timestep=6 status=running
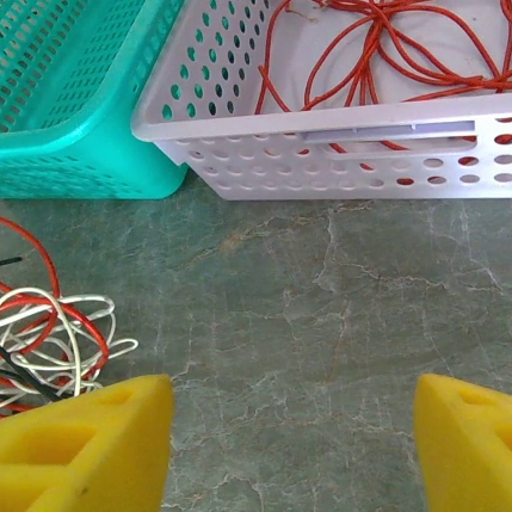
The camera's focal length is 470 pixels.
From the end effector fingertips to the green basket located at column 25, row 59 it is 44.4 cm.
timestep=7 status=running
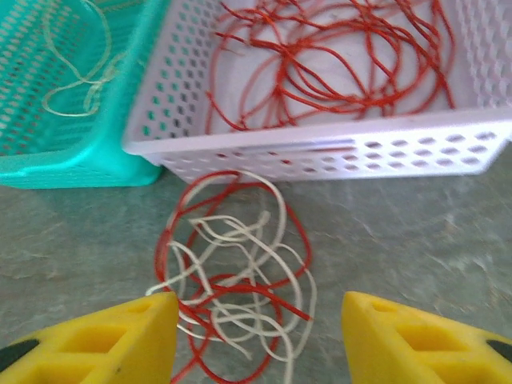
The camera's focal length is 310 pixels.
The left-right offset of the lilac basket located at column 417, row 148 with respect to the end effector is 9.6 cm right.
